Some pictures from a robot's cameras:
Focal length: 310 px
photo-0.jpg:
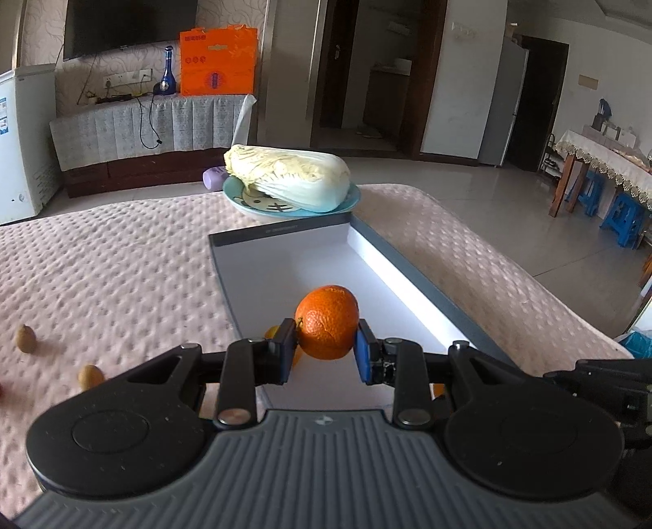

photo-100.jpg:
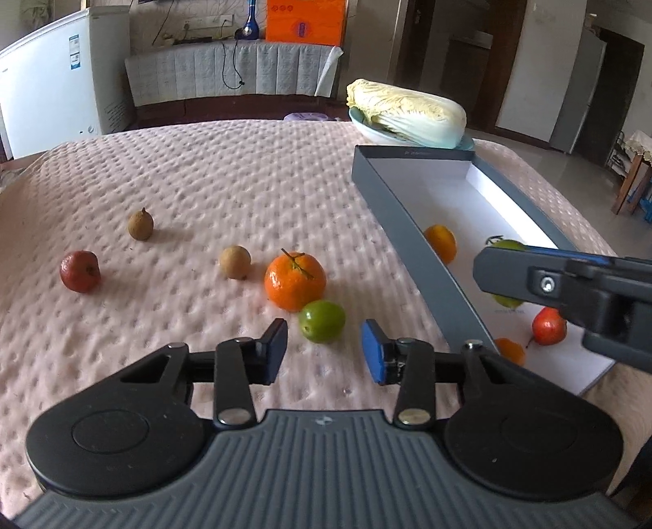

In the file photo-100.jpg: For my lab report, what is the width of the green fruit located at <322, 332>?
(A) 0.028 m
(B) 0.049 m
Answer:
A
